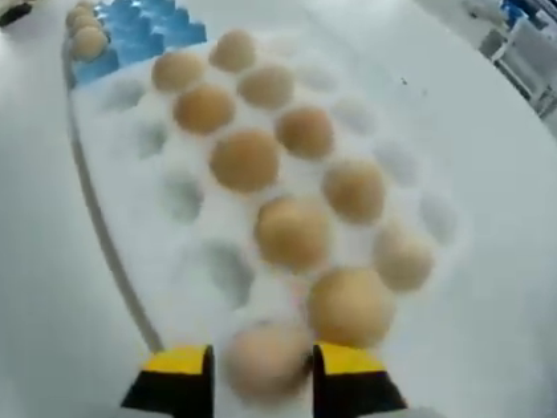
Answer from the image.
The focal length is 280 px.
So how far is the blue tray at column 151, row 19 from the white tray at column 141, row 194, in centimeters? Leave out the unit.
22.8

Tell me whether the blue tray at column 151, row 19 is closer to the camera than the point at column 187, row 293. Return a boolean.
False

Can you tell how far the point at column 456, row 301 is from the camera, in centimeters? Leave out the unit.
17.5

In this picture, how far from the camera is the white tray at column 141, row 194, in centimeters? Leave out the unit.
15.4

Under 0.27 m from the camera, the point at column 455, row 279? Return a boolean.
True

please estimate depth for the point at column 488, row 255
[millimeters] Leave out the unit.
216

